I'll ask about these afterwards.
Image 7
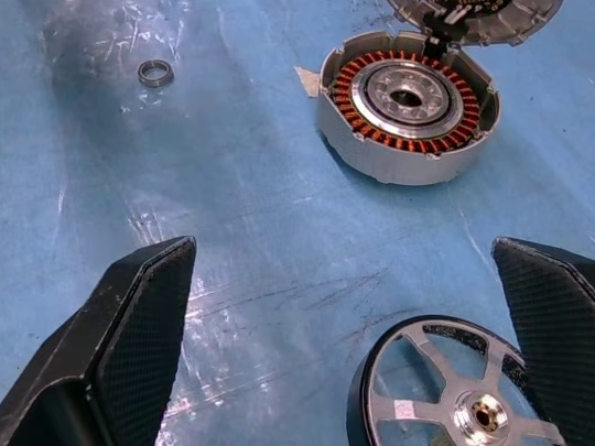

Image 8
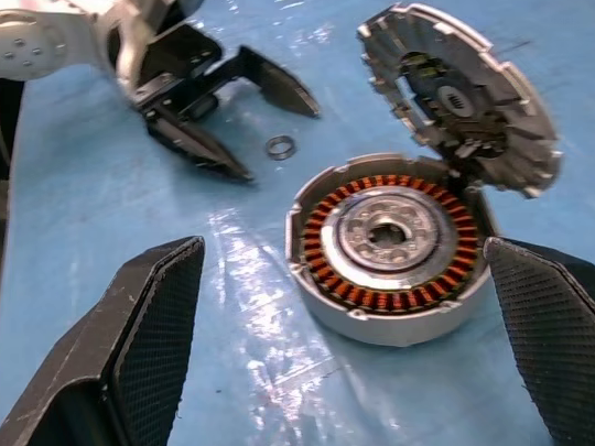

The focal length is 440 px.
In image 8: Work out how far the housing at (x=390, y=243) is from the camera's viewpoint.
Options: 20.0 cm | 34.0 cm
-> 20.0 cm
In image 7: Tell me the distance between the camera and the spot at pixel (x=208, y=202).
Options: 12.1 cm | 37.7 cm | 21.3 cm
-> 21.3 cm
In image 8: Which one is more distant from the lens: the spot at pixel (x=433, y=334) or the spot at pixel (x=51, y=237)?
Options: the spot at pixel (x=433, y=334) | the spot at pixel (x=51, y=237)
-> the spot at pixel (x=51, y=237)
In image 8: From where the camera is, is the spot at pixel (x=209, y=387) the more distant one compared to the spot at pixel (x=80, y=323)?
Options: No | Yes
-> Yes
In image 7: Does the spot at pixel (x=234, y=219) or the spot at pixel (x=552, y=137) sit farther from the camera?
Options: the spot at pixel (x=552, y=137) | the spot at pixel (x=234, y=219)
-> the spot at pixel (x=552, y=137)
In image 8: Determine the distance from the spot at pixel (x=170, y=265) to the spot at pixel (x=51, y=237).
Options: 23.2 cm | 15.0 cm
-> 23.2 cm
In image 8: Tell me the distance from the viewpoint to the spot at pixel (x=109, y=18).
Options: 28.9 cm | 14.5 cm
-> 28.9 cm
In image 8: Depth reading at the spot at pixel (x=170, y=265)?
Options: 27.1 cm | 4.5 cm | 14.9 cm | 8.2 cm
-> 8.2 cm
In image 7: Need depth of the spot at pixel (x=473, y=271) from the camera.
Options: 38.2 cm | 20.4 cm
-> 20.4 cm
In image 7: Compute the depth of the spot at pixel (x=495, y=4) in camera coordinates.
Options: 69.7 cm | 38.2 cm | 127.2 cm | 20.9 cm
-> 20.9 cm
